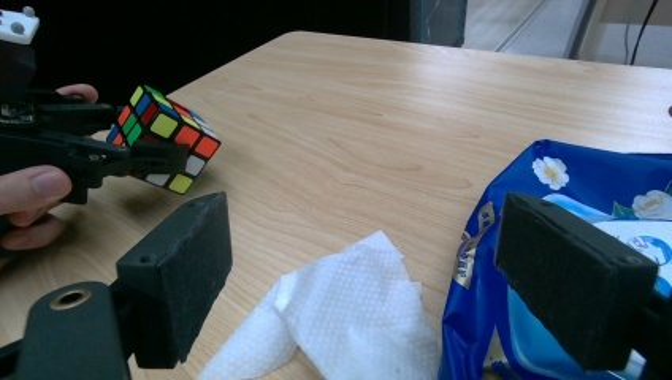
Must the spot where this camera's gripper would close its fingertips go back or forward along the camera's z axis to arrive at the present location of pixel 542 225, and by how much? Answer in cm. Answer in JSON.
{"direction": "back", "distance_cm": 3.4}

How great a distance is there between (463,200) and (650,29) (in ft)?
4.889

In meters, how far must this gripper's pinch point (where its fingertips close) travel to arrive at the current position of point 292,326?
0.095

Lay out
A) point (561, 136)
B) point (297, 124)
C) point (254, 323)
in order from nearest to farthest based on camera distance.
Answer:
point (254, 323) < point (561, 136) < point (297, 124)

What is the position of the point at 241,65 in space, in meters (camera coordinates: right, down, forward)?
(-0.140, -0.187, 0.517)

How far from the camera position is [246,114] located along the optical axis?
0.399 meters

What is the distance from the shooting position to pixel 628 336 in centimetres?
6.5

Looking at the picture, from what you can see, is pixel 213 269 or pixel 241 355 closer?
pixel 213 269

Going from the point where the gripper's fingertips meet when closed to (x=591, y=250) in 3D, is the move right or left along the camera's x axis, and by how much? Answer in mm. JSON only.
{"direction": "right", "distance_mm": 41}

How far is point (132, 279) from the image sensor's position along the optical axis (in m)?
0.062

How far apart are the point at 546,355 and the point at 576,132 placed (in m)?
0.226

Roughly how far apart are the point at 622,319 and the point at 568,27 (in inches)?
99.34

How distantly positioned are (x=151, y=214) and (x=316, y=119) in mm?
183

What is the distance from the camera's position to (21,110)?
0.217m

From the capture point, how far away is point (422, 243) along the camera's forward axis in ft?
0.748

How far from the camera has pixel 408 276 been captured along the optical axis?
20.7 centimetres

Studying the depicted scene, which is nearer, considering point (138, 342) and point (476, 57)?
point (138, 342)

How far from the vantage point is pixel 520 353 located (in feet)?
0.461

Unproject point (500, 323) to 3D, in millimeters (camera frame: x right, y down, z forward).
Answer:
(73, 59, 151)

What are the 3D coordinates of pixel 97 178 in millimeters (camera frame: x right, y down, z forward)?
(-148, -7, 213)

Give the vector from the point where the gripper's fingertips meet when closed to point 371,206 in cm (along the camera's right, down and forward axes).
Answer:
(1.9, 0.6, 14.8)

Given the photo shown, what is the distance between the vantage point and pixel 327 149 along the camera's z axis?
1.061ft

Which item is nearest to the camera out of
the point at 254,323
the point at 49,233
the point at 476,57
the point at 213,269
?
the point at 213,269

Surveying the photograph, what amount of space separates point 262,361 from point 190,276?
0.444ft

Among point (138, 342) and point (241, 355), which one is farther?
point (241, 355)

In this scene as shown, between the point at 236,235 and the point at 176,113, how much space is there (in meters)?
0.103

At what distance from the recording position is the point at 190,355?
194 millimetres
